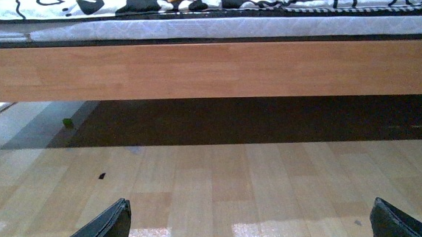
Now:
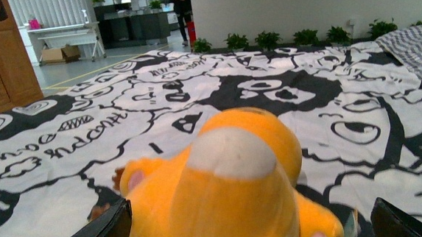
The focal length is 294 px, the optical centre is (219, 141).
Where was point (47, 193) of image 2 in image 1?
out of view
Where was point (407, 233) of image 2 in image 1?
on the gripper
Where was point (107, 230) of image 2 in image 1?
on the gripper
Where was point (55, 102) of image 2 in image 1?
out of view
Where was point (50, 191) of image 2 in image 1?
out of view
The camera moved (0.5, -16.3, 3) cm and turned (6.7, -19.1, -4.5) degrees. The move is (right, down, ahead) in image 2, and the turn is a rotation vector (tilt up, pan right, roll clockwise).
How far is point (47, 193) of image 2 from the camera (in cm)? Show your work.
Match in image 1: out of view, so can't triangulate
Depth ~ 40.8 cm
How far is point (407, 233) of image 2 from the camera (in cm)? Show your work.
Match in image 1: it moves with the camera, so can't triangulate
Depth ~ 8.3 cm
